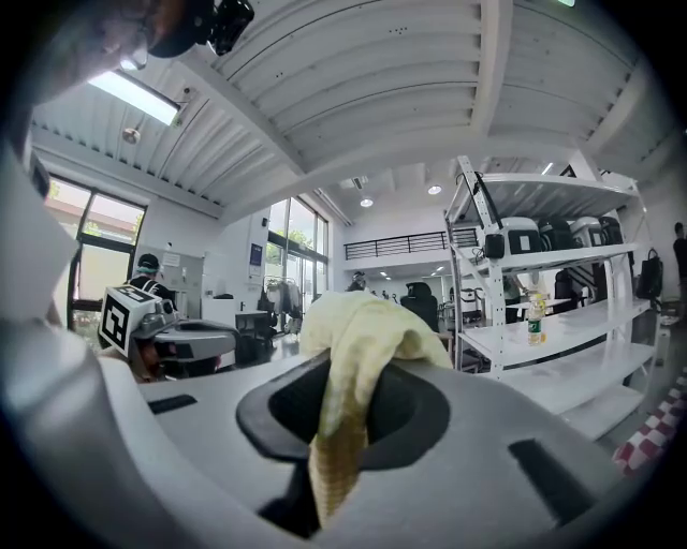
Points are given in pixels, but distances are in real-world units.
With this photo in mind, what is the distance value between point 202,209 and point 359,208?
6662 mm

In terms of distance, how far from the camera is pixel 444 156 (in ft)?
4.182

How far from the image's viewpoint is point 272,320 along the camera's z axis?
3200mm

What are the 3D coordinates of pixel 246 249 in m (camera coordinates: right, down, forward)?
(-2.053, -0.438, 3.044)

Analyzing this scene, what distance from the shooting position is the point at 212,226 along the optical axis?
7.739 feet

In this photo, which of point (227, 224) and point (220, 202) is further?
point (227, 224)

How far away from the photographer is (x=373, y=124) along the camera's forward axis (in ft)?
4.105

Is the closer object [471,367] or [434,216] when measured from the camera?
[471,367]

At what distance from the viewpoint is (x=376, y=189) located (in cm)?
686.6

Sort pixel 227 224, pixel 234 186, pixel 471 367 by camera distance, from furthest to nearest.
pixel 227 224 > pixel 234 186 > pixel 471 367

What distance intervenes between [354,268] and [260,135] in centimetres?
656.1

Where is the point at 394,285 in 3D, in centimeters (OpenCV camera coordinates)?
(246.0, 77.3, 795.5)

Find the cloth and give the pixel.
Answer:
(360, 334)

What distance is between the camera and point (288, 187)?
1797 mm

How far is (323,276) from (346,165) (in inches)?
210.00

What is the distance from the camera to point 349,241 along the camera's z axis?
304.83 inches

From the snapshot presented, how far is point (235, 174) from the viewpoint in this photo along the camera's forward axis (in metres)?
1.735

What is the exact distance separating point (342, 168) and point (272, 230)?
10.898 feet
